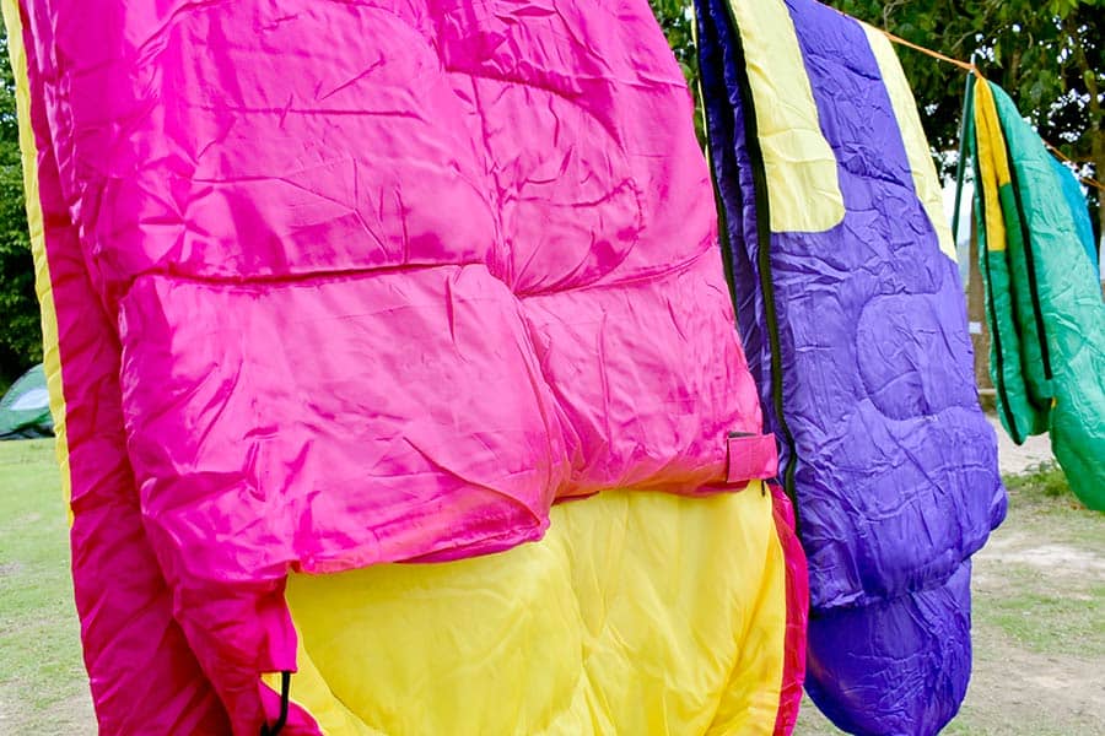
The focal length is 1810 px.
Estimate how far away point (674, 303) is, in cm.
261.2
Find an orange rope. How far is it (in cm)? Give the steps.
Position in the image: (931, 53)
Edges: (883, 32), (977, 70)
Span in the image = sqrt((977 - 883)^2 + (70 - 32)^2) = 101 px
True span ≈ 21.3 cm
Distance from the camera = focal length * true span / span in the image = 1810 * 21.3 / 101 = 381.7 cm
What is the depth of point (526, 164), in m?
2.542
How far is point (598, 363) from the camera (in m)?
2.515
